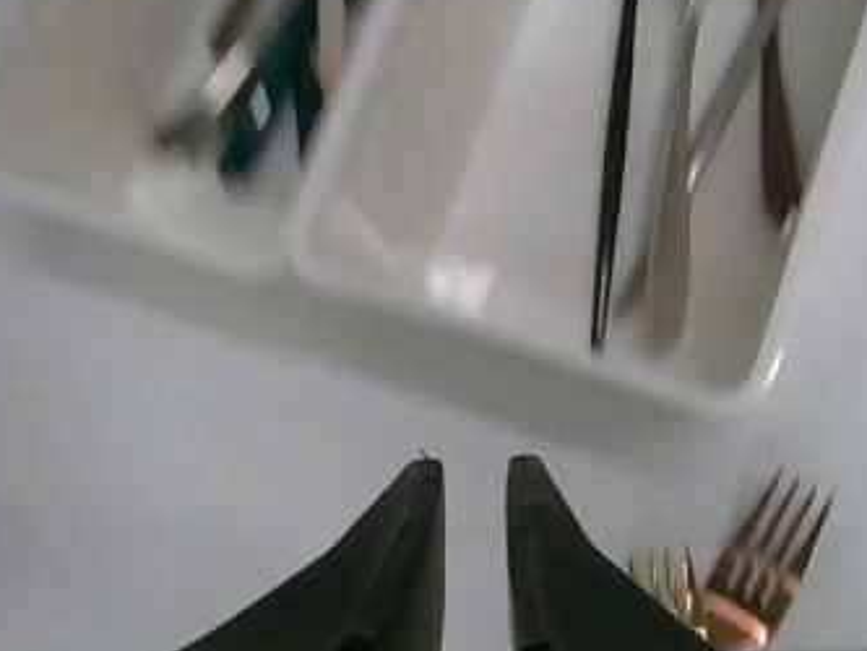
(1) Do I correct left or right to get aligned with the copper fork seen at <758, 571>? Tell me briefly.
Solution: Right.
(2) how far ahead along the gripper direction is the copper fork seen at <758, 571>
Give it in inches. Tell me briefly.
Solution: Something like 3.0 inches.
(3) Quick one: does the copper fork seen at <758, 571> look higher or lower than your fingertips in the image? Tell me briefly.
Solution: The copper fork seen at <758, 571> is lower in the image.
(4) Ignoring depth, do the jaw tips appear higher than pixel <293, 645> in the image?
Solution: Yes.
